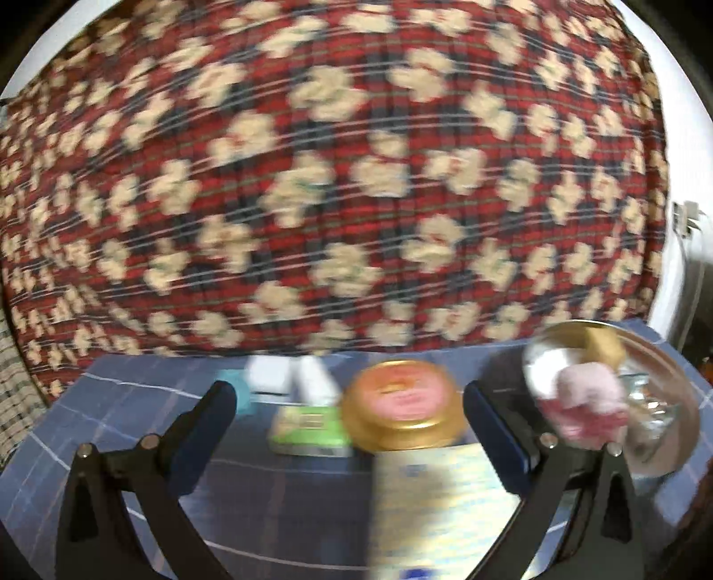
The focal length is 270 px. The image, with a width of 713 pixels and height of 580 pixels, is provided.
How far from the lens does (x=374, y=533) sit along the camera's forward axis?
0.12 metres

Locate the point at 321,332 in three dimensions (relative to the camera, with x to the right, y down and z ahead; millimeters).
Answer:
(-37, 37, 366)

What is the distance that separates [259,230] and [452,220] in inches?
9.04

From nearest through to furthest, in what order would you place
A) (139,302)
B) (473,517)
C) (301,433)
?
(473,517)
(301,433)
(139,302)

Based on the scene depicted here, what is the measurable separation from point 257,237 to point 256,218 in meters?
0.02

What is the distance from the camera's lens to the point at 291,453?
0.737 ft

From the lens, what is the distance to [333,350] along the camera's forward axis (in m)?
0.38

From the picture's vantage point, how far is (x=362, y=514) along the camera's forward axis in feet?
0.56

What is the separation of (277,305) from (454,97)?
0.34 m

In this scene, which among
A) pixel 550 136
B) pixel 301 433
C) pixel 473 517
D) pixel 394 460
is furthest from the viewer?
pixel 550 136

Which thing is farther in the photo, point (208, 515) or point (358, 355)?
point (358, 355)

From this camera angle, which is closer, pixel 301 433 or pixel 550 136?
pixel 301 433

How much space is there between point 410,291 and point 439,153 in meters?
0.18

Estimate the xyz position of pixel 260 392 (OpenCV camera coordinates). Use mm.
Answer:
(-102, 102, 295)

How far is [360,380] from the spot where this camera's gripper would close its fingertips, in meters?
0.13

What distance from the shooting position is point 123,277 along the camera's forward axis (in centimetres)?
30.8

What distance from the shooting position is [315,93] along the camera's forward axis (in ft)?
0.74

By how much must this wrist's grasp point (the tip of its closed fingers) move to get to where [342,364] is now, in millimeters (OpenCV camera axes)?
(-9, 46, 230)

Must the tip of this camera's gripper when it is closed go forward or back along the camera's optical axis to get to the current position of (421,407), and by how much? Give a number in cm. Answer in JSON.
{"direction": "forward", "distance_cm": 8.3}

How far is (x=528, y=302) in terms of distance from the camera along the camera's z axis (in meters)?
0.36

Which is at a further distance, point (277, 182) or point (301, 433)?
point (277, 182)

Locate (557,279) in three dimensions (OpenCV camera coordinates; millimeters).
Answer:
(338, -41, 345)

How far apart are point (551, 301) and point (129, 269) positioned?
2.186ft

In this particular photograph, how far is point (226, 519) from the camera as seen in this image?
156 mm

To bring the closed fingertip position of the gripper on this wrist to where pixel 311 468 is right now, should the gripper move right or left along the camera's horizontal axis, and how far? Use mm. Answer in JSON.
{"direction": "left", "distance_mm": 33}

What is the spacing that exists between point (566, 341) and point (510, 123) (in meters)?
0.31

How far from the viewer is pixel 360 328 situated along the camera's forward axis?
36.8cm
